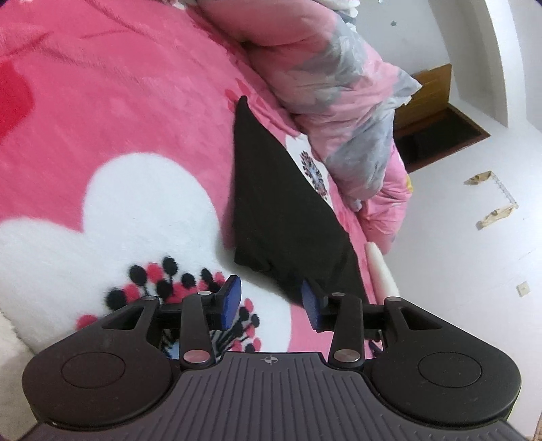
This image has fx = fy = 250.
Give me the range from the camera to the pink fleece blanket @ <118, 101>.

12.8 cm

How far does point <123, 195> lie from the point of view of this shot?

11.7 cm

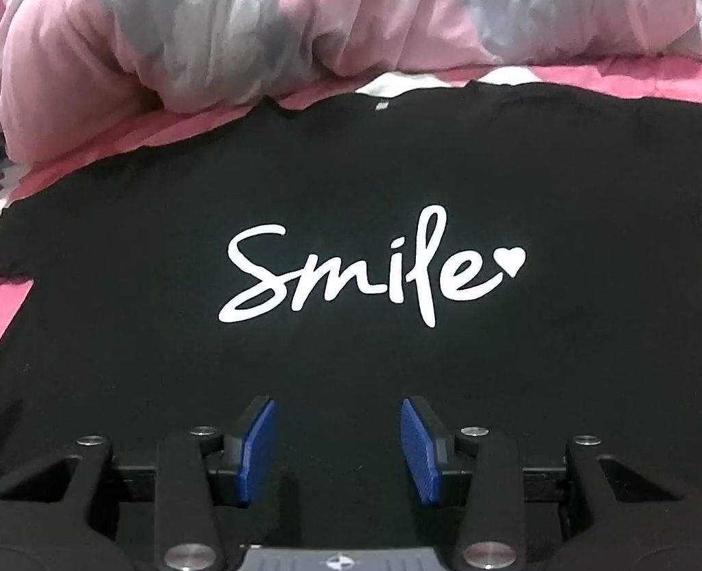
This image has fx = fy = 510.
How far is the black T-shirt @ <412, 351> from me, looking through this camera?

22.9 cm

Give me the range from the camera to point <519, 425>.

18.9 cm

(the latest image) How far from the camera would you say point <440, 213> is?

30.5 cm

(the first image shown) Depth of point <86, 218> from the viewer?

9.4 cm

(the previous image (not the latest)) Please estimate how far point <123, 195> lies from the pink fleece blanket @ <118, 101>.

6.8 cm

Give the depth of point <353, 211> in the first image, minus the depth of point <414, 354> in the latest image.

72.0 cm

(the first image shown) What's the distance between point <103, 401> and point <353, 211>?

97.9 cm

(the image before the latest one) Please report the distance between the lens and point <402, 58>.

203.4 cm

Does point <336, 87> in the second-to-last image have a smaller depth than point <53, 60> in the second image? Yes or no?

no

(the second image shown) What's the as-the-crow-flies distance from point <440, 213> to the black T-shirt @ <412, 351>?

10.8 cm

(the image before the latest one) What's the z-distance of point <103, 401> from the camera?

3.8 cm

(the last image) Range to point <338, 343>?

24.1 cm

